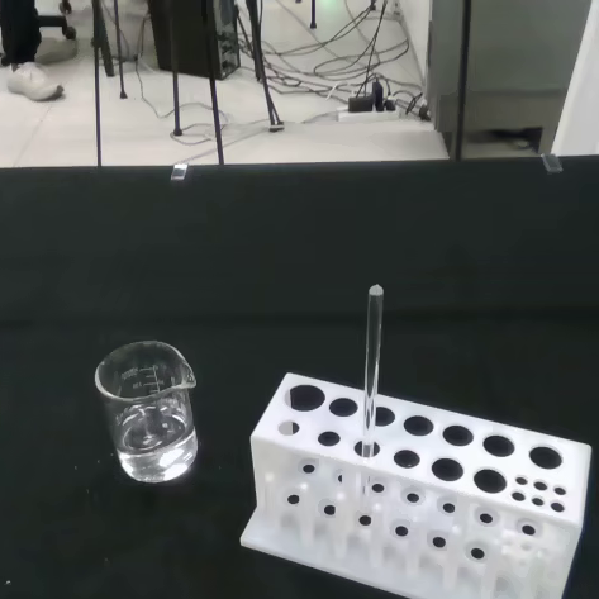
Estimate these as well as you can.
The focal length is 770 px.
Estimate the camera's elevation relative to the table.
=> 49.9 centimetres
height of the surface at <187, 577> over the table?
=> 0.0 centimetres
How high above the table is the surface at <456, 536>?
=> 6.2 centimetres
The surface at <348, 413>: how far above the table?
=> 7.4 centimetres
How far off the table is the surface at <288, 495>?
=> 4.2 centimetres
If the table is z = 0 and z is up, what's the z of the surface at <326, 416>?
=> 8.9 centimetres
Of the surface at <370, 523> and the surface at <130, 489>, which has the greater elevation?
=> the surface at <370, 523>
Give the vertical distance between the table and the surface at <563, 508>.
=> 8.9 centimetres
